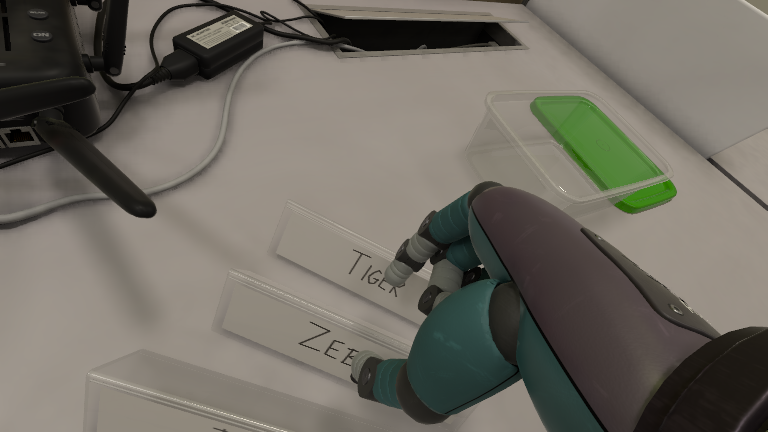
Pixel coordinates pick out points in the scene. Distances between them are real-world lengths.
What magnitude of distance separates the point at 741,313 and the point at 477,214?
1.636 feet

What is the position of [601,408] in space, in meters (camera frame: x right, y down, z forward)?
(0.040, 0.035, 0.064)

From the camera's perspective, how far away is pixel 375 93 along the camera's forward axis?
43.0cm

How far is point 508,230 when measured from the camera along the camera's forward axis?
0.107m

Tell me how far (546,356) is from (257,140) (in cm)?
31.1

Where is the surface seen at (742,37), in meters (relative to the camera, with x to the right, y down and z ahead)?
(0.586, -0.292, 0.572)

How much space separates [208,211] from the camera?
0.270m

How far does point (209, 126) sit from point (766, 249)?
77.1 centimetres

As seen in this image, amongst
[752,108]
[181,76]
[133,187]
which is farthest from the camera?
[752,108]

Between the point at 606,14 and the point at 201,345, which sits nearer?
the point at 201,345

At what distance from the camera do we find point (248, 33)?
370 millimetres

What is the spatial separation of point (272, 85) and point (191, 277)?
23.0cm

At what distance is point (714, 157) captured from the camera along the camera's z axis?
2.187 feet

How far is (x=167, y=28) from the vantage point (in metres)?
0.376

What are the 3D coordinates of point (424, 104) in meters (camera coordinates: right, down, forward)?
(0.052, -0.144, 0.451)

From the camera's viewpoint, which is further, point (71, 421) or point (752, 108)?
point (752, 108)

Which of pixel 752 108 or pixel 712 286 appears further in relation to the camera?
pixel 752 108

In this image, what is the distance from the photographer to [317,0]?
0.518 m

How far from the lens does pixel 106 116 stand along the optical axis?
28.9cm

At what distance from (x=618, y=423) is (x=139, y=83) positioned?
0.372 m

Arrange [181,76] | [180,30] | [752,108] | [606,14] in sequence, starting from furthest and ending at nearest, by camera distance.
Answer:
[606,14]
[752,108]
[180,30]
[181,76]

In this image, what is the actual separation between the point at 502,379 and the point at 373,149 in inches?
11.90

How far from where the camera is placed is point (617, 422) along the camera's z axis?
6.1 centimetres
